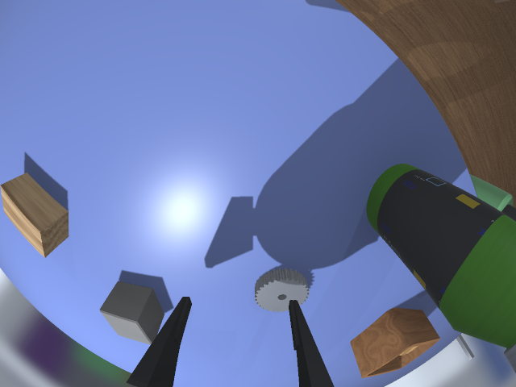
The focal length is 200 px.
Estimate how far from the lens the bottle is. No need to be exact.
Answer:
2 inches
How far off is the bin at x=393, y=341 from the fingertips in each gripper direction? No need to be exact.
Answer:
6 inches to the right; 4 inches down; 0 inches back
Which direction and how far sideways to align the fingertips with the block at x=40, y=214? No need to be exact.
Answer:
7 inches to the left
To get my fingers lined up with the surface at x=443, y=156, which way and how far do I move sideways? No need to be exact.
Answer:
6 inches to the right
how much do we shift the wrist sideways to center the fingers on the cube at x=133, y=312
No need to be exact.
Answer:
3 inches to the left
